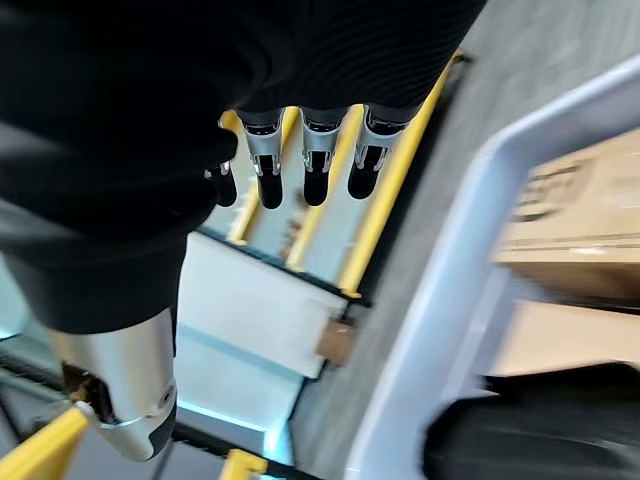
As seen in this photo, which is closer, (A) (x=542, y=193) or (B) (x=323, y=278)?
(A) (x=542, y=193)

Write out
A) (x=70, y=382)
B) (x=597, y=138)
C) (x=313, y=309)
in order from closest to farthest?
(x=70, y=382)
(x=597, y=138)
(x=313, y=309)

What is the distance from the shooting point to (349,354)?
1374 millimetres

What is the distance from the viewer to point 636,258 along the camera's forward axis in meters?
0.16

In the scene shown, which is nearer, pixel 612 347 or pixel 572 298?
pixel 612 347

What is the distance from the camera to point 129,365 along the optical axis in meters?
0.07

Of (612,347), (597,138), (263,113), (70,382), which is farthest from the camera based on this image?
(597,138)

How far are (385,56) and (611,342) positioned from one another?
0.750ft

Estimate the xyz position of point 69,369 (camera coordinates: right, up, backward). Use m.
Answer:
(-0.052, -0.025, -0.071)

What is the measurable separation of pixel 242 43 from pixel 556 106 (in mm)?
276

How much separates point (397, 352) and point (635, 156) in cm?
22.2

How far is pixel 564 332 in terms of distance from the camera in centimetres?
22.1

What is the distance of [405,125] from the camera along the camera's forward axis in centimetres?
12.1

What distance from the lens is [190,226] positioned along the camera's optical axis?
0.06 m

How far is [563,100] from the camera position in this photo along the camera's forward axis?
225 millimetres

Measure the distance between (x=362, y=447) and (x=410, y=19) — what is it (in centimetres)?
33.2

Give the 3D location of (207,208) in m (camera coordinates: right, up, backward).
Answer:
(-0.019, 0.009, -0.063)

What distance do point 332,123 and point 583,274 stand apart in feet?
0.65

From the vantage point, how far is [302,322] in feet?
5.12

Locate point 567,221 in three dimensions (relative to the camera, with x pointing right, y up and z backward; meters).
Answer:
(0.178, 0.023, -0.213)

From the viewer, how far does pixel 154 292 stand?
6.4 centimetres

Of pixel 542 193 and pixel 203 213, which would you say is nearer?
pixel 203 213

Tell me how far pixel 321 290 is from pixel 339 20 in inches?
58.71
